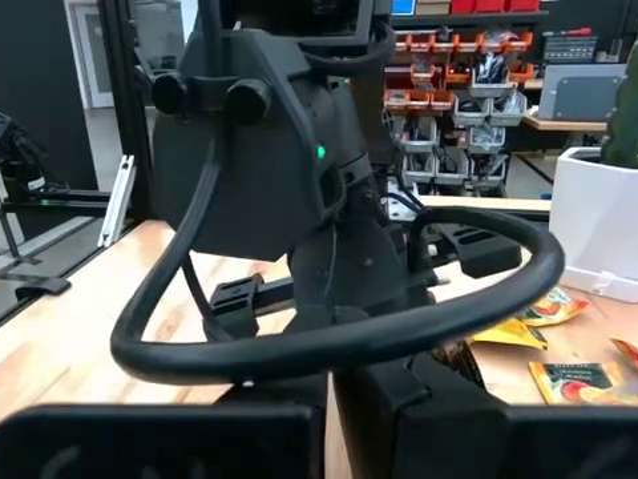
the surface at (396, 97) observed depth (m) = 2.14
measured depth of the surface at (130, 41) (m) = 0.59
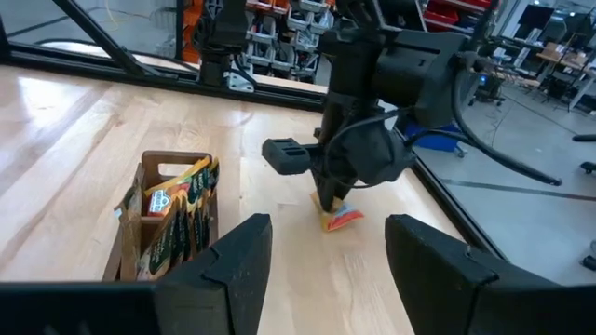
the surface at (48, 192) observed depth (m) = 0.31
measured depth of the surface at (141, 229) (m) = 0.24
